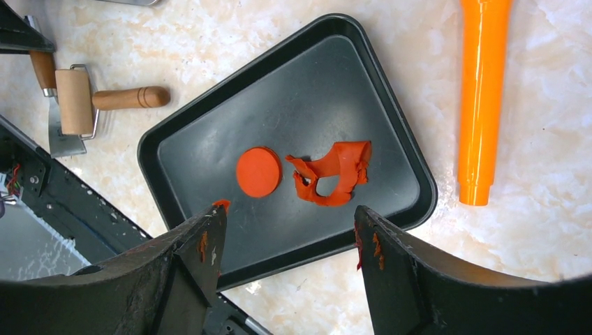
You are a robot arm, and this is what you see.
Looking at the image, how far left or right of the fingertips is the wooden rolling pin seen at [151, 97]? 18.9cm to the left
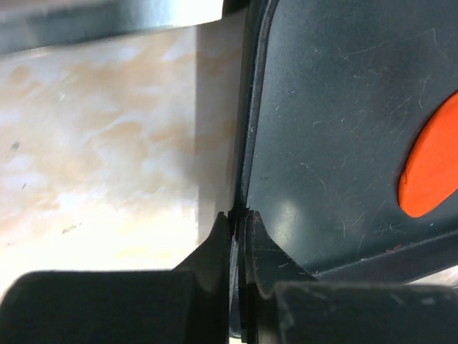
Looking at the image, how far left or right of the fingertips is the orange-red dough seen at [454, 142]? 14.0cm to the right
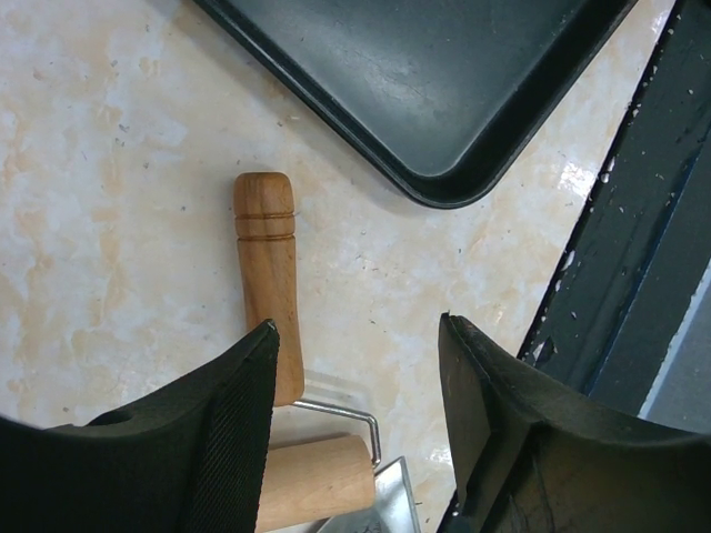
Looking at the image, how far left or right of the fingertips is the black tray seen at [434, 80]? 3.8cm to the right
